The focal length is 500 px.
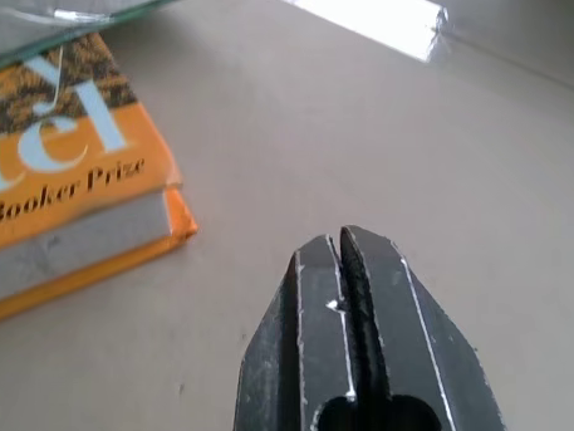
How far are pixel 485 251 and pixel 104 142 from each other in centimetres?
11.5

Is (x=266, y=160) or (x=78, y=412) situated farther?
(x=266, y=160)

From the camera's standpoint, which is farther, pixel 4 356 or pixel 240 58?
pixel 240 58

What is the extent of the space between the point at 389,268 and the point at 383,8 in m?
0.195

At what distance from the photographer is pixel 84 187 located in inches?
5.01

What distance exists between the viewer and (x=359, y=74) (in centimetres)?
20.3

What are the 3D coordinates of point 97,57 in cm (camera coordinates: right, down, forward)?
(-6.6, -5.5, 17.0)

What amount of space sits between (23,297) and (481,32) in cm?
21.8

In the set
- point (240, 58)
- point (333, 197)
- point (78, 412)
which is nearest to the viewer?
point (78, 412)

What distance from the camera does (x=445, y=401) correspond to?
6.0 cm

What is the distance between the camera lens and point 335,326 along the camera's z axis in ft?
0.226

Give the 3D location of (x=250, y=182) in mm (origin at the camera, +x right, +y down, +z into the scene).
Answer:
(-12, -11, 163)

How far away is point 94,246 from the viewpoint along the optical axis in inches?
5.15

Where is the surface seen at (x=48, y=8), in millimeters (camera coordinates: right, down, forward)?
(-81, -70, 164)

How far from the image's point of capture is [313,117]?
0.185 m

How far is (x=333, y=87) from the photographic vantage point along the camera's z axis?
19.7cm

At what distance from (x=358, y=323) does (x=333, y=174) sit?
3.91 inches

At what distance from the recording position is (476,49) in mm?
219

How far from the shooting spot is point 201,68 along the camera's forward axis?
203 millimetres

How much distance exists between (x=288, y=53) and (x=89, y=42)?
8.0cm

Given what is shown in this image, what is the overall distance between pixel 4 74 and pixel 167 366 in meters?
0.112

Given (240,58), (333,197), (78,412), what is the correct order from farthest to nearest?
(240,58) > (333,197) > (78,412)
